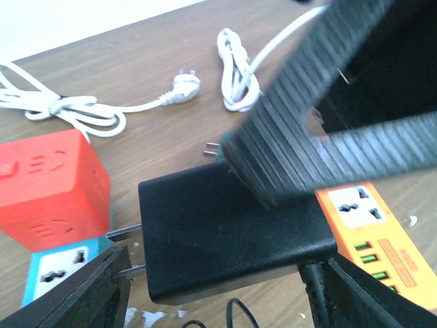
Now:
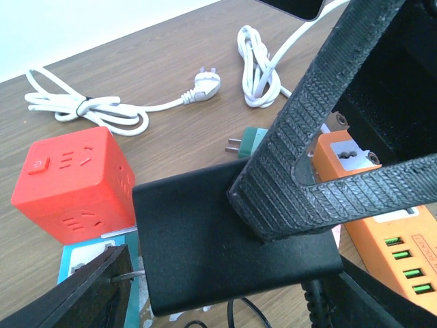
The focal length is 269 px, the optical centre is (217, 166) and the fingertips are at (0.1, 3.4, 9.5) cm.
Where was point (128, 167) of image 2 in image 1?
[103, 171]
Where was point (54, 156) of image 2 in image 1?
[23, 159]
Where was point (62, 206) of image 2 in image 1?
[31, 212]
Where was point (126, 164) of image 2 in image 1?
[101, 167]
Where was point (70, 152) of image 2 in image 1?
[40, 156]
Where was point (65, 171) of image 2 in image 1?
[34, 175]
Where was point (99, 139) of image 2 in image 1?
[72, 142]
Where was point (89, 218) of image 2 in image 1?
[60, 224]
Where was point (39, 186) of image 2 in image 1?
[6, 191]
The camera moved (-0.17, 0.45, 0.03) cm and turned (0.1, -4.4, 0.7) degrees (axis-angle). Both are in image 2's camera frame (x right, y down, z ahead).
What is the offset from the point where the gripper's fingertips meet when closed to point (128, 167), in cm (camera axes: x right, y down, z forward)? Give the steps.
Match in image 1: (103, 171)
Lens distortion: small
With the camera's turn undone = (103, 171) rotated by (-0.1, 4.4, -0.7) degrees = (127, 173)
Disparity in y = 173 - 167 = 6 px, too small to triangulate
Depth ≈ 22.6 cm
Right of the camera = (x - centre x) × depth / focal length = (128 - 217) × 22.6 / 269 = -7.5 cm
Down from the camera = (y - centre y) × depth / focal length = (167 - 166) × 22.6 / 269 = 0.1 cm
From the fingertips = (right, down, depth) - fingertips = (-7.5, 0.1, 22.6) - (0.1, 3.4, 9.5) = (-7.6, -3.3, 13.1) cm
Between the fingers? no
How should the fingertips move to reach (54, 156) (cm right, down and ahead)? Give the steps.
Match in image 1: (23, 159)
Lens distortion: small
With the camera's turn undone = (23, 159) rotated by (-0.1, 4.4, -0.7) degrees = (53, 162)
Disparity in y = 162 - 156 = 6 px, too small to triangulate
Depth ≈ 18.6 cm
Right of the camera ≈ -11.4 cm
Down from the camera ≈ -0.8 cm
From the fingertips = (right, down, depth) - fingertips = (-11.4, -0.8, 18.6) - (0.1, 3.4, 9.5) = (-11.5, -4.2, 9.1) cm
Between the fingers? no
